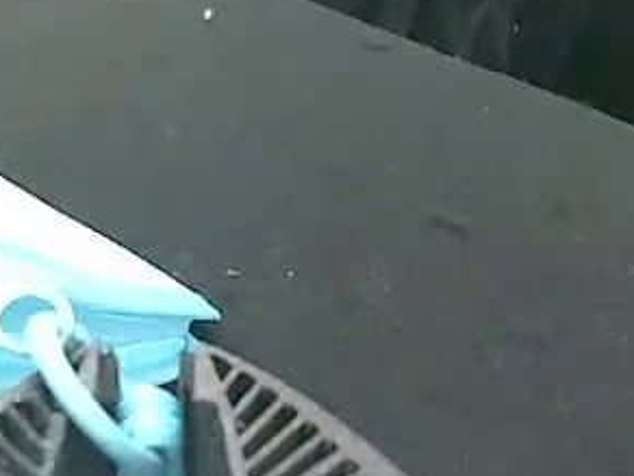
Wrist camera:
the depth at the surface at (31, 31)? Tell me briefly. About 39.9 cm.
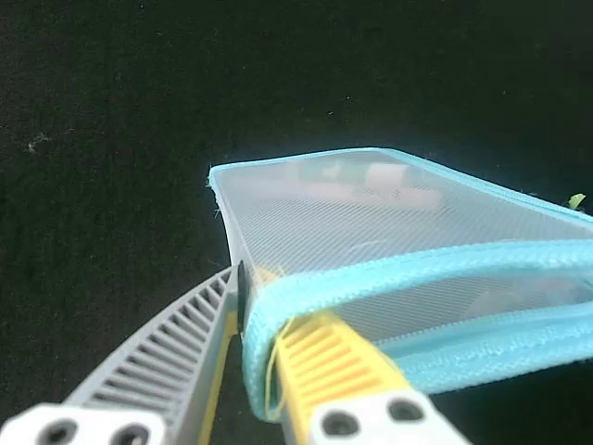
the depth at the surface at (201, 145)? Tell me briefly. About 34.2 cm.
